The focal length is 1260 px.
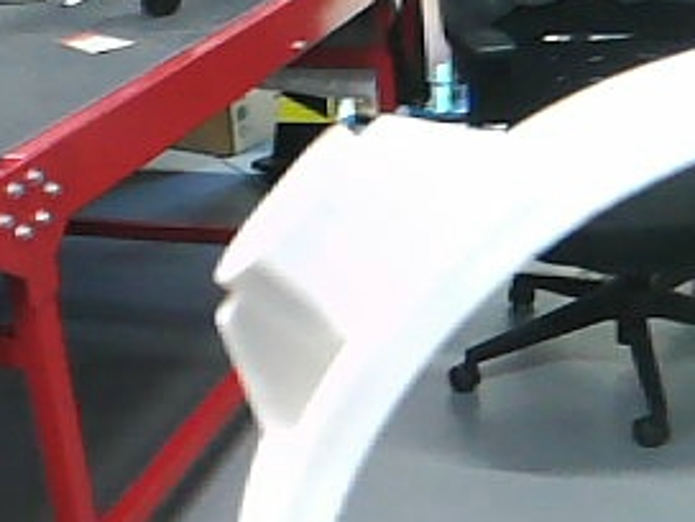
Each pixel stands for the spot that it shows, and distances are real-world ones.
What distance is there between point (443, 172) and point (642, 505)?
1959mm

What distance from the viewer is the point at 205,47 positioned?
1783 mm

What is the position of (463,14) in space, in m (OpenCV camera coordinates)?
(0.207, -0.447, 2.342)

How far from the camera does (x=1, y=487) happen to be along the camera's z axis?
83.87 inches

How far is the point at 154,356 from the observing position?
253.8 cm

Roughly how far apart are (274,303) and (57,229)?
1.35m

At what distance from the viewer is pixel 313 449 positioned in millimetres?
95

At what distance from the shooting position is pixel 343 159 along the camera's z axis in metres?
0.12

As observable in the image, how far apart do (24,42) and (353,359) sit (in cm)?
187.6

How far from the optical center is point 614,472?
2069 mm

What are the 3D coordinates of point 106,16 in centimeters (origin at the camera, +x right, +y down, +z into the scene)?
(-38.6, -38.9, 201.4)

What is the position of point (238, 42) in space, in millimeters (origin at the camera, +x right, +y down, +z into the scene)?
(-162, -322, 1874)

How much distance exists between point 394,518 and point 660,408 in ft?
1.59

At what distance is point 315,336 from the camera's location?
0.10 metres

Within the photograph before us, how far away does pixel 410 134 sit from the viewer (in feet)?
0.40

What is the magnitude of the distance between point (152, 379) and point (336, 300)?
2.39 metres

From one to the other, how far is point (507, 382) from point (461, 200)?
2285 millimetres

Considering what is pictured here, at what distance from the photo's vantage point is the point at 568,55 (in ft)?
7.76
